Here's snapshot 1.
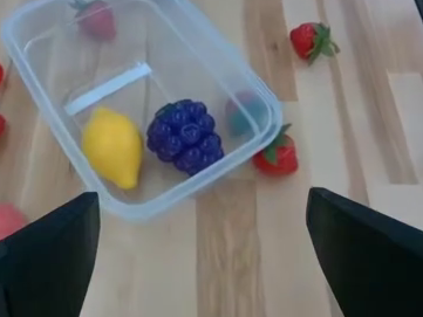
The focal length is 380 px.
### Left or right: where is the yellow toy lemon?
left

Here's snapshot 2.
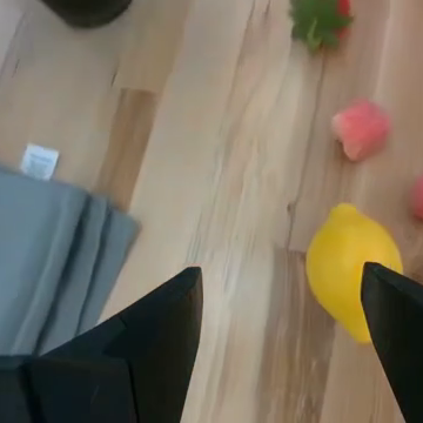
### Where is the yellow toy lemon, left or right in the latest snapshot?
right

